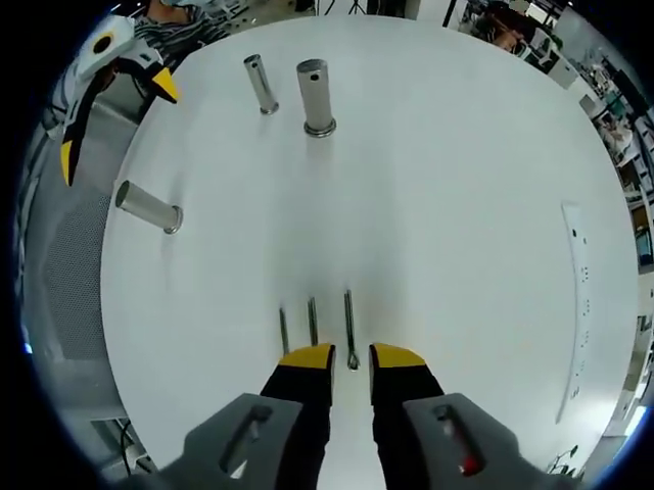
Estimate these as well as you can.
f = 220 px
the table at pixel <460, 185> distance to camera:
5.8 inches
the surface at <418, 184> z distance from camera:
5.8 inches
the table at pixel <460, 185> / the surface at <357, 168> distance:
3.3 inches
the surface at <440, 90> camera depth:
6.8 inches
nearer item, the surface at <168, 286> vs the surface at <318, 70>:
the surface at <318, 70>
